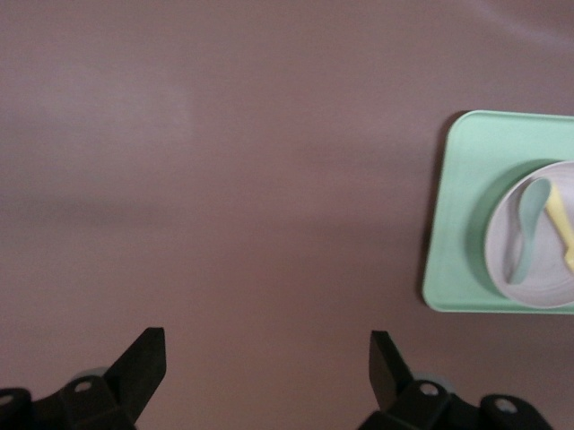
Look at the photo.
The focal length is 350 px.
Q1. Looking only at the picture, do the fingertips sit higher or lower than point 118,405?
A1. Higher.

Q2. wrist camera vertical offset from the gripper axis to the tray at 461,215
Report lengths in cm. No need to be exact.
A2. 4 centimetres up.

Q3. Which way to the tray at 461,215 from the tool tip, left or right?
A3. Right.

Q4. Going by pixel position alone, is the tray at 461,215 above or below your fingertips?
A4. Above.

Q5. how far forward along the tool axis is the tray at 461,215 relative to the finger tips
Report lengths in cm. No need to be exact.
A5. 29 centimetres.

